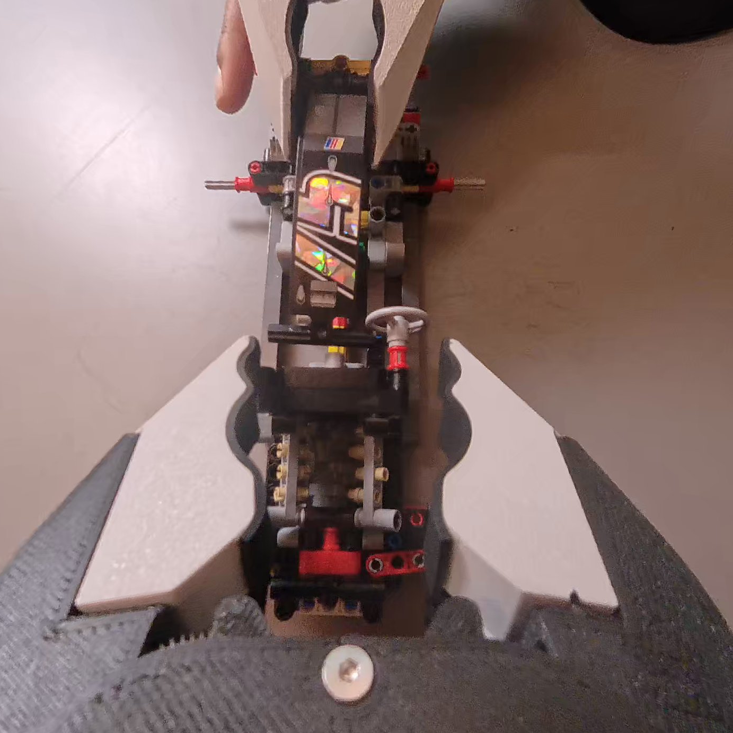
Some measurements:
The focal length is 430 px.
> Depth of the lego car @ (330, 257) from the viewer in cm? Round it. Say it as you would aloud.
Fifteen centimetres.
> Determine whether the table @ (63, 368) is located at a distance greater than 11 centimetres from the camera. Answer yes or no.
Yes.
> depth of the surface at (11, 232)
[cm] Round it. Say it as you would aloud.
Twenty-two centimetres.
> For this image, determine the depth of the surface at (705, 116). [cm] Round it. Say it as you would aloud.
Twenty-four centimetres.
> At what distance from the camera does the surface at (317, 270) appear in cm? Round it. Say it as you would aloud.
Fifteen centimetres.
> Say how much deeper the surface at (723, 97) sits than the surface at (303, 515). [cm] Round it. Say it as you would aloud.
Nine centimetres.
> What distance is there between the table @ (63, 368) and the lego car @ (330, 257) in cm? Round it. Say it as you would aloud.
Fifteen centimetres.
